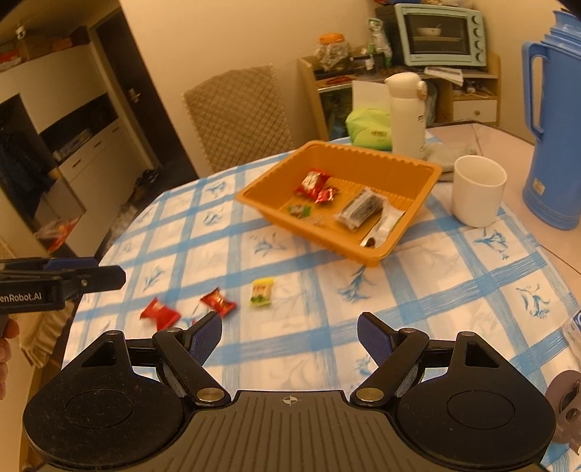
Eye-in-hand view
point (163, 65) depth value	103.5 cm.
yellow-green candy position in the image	(261, 292)
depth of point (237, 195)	43.8 cm.
